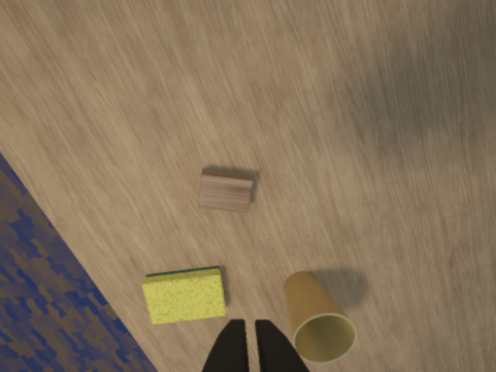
The block at column 225, row 191 — left of the gripper or not? -> yes
What planar nudge makes the fingers point straight at the cup at column 321, row 331? Use cm. -> 11.3 centimeters to the right and 19.3 centimeters down
Sideways move to line up with the sponge at column 185, row 295, please. Use cm. -> 6.8 centimeters to the left
In end-effector terms, how much left/right and up/down until the tool tip points at pixel column 448, row 34? Use cm. -> 23.6 centimeters to the right and 16.6 centimeters up
What translation, sideways and vertical only, points the jaws at pixel column 134, row 42? Use cm. -> 10.9 centimeters to the left and 15.5 centimeters up
Along the line the hand is pointing, how far ahead of the fingertips does the sponge at column 185, row 295 lie? Use cm. -> 22.7 centimeters
